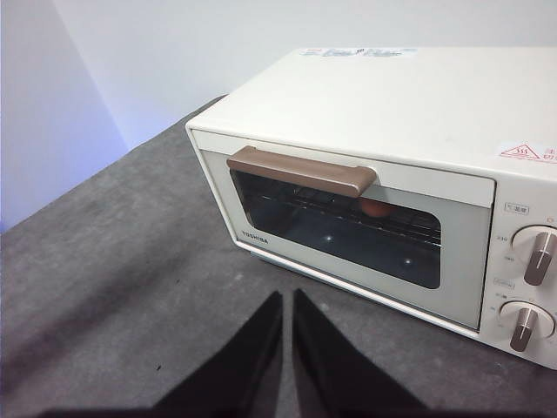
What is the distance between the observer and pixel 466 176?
25.4cm

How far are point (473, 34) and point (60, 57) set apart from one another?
1125mm

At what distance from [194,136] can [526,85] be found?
308 millimetres

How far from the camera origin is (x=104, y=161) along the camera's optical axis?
1371 millimetres

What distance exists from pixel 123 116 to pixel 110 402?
112.2 centimetres

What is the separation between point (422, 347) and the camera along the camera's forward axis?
0.38 metres

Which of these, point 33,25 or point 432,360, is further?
point 33,25

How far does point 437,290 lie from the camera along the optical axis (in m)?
0.34

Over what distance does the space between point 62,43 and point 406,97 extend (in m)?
1.19

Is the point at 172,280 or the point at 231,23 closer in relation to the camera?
the point at 172,280

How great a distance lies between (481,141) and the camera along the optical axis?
26.7 cm

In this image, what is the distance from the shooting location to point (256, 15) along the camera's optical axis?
82.9 centimetres

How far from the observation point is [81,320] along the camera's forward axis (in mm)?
504

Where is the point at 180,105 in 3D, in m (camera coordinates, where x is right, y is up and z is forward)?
(-0.307, 0.299, 1.153)

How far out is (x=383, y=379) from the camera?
0.242ft

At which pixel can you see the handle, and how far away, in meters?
[301, 172], 0.310 meters

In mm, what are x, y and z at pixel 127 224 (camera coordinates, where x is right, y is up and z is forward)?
(-265, -28, 661)
